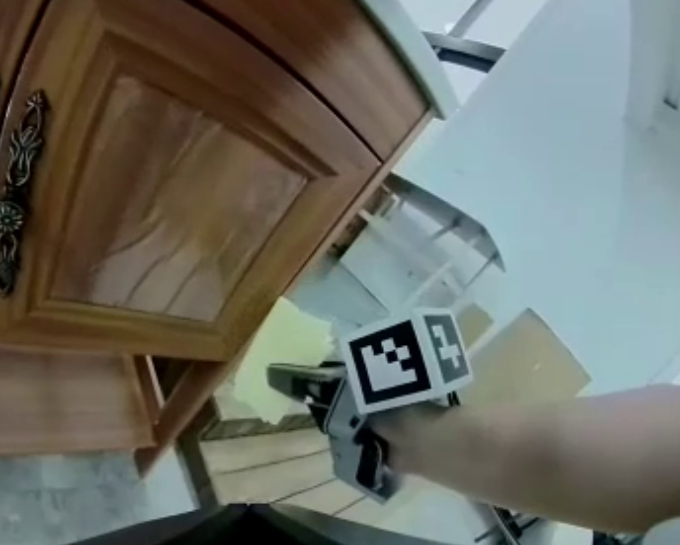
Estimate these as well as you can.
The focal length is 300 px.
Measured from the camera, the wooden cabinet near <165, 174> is 0.192 meters away.
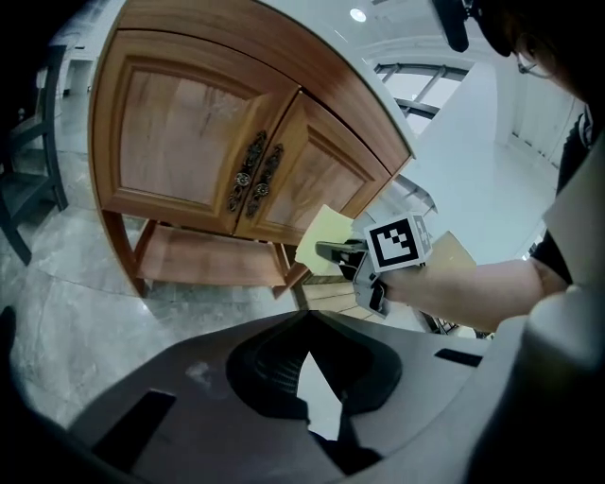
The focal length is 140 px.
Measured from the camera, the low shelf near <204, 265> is 0.446 meters away.
